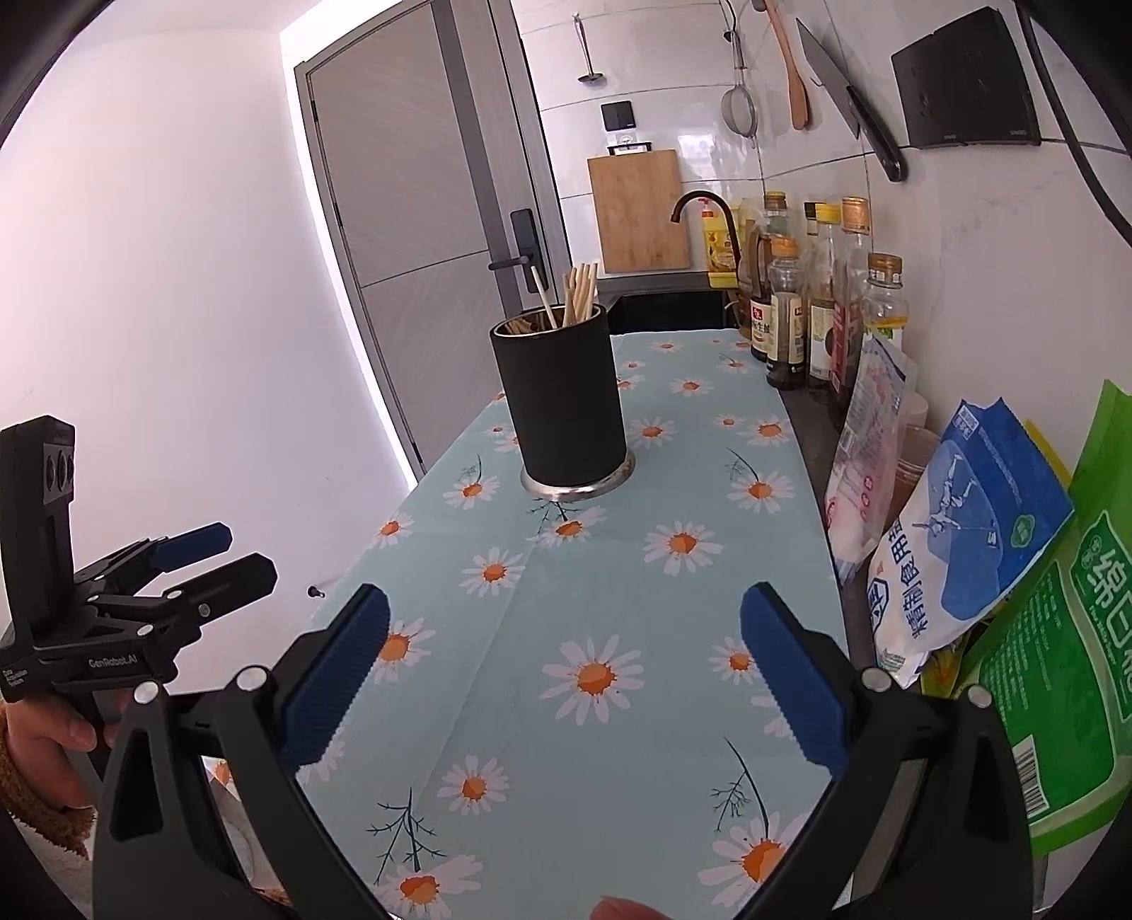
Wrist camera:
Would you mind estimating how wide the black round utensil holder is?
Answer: approximately 10.0 cm
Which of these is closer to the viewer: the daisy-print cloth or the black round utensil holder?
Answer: the daisy-print cloth
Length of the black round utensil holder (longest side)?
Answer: approximately 17.5 cm
